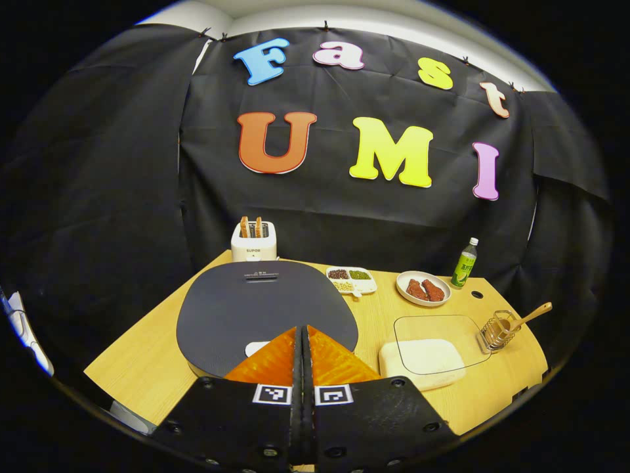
Which would the camera see as farther away: point x=371, y=184 or point x=463, y=339?
=> The farther one is point x=371, y=184.
How far off is point x=335, y=90 from whoever took this picture?
=> The camera is 66.6 cm from point x=335, y=90.
depth of point x=331, y=249
=> About 87.6 cm.
Estimate how far from the lens point x=432, y=244 is.
=> 84.3 cm or so.
For this image, determine the depth of point x=350, y=202.
=> Roughly 81.3 cm from the viewpoint.
